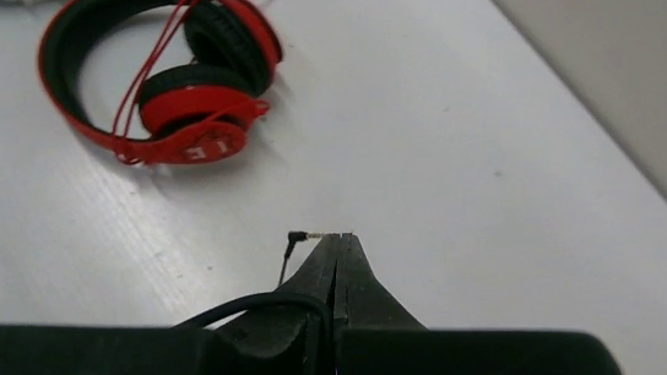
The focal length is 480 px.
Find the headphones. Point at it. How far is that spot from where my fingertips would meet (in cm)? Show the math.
Where the fingertips would meet: at (340, 245), depth ≈ 14.9 cm
Headphones: at (199, 108), depth ≈ 33.8 cm
Forward = object depth - fingertip depth = 33.8 - 14.9 = 18.9 cm
Right of the fingertips ≈ -10.7 cm
Down from the fingertips ≈ -7.2 cm
Straight-line distance = √(forward² + right² + down²) = √(18.9² + (-10.7)² + (-7.2)²) = 22.9 cm
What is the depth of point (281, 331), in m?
0.075
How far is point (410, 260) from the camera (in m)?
0.417
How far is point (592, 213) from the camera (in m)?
0.478
